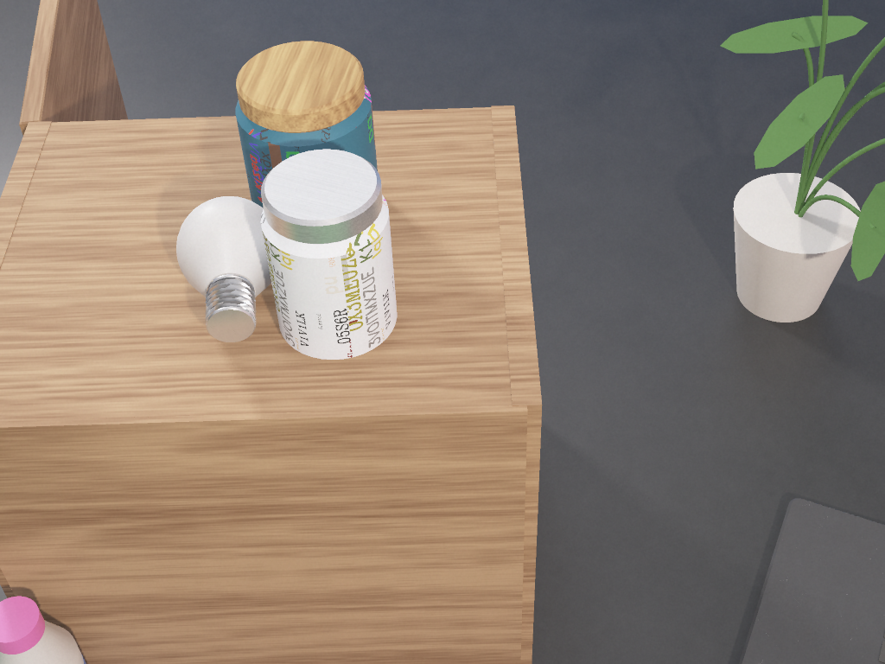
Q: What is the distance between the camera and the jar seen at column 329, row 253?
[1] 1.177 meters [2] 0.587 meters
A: 2
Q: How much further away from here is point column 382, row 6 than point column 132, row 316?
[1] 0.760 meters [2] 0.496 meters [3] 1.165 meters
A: 1
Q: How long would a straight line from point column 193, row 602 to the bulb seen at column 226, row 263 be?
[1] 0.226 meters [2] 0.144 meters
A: 1
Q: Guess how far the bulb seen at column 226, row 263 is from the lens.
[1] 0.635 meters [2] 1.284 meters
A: 1
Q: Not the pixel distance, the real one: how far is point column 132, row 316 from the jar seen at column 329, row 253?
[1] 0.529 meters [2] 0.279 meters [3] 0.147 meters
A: 3
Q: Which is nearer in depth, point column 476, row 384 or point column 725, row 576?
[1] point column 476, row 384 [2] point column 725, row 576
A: 1
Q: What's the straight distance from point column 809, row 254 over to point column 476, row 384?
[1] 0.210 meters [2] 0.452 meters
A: 2
